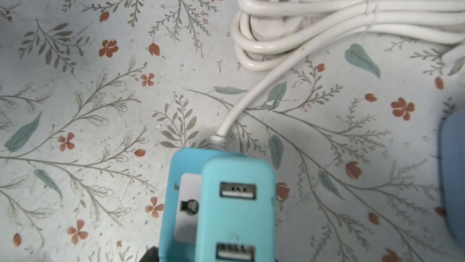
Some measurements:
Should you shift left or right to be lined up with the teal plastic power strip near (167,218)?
left

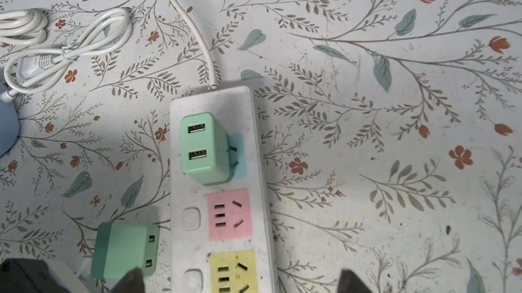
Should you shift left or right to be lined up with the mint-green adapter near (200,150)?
left

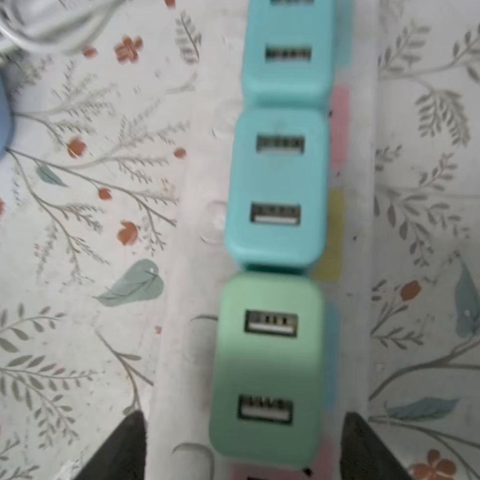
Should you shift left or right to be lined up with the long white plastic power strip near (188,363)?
left

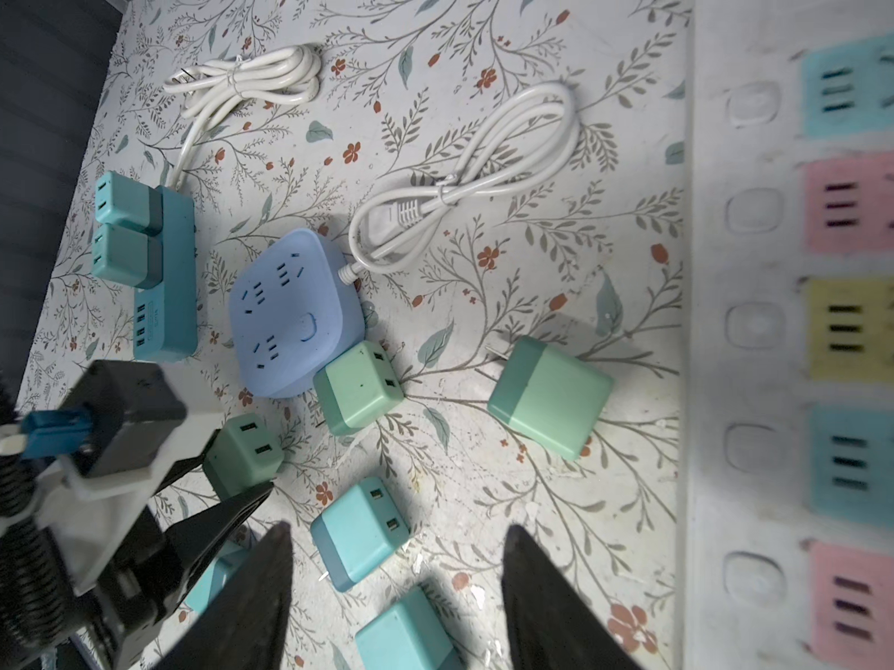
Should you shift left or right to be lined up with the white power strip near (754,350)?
right

